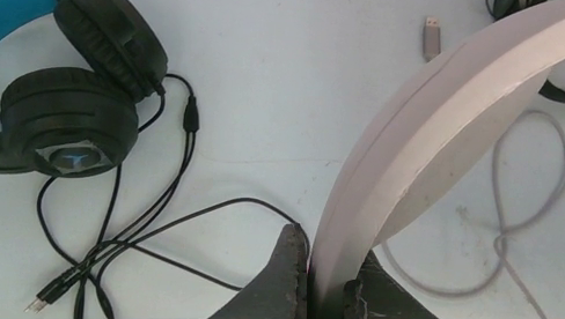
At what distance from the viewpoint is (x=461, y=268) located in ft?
1.466

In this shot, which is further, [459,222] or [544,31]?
[459,222]

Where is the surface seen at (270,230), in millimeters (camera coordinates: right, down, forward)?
(-10, 65, 457)

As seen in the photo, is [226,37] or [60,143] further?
[226,37]

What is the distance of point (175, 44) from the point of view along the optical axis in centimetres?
51.7

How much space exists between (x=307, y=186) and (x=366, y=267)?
0.364 metres

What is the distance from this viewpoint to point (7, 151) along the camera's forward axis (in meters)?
0.405

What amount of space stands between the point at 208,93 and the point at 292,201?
13.6cm

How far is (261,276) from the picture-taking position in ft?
0.342

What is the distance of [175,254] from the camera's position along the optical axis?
17.68 inches

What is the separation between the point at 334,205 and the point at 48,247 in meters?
0.410

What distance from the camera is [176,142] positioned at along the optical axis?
0.483m

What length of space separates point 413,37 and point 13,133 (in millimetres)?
381

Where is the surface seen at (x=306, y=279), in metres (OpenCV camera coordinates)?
(0.005, 0.025, 0.104)

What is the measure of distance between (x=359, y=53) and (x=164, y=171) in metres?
0.228

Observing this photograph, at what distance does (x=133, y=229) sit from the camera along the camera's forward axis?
45.7 cm

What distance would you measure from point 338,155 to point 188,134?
0.144m

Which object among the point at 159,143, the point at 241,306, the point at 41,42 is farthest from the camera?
the point at 41,42

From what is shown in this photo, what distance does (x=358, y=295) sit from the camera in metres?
0.093

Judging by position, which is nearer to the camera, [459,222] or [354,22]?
[459,222]

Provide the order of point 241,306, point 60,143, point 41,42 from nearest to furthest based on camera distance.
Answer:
point 241,306 → point 60,143 → point 41,42

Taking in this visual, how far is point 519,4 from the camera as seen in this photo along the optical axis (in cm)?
48.0

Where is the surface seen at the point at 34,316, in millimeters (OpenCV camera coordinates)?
(-205, 131, 432)
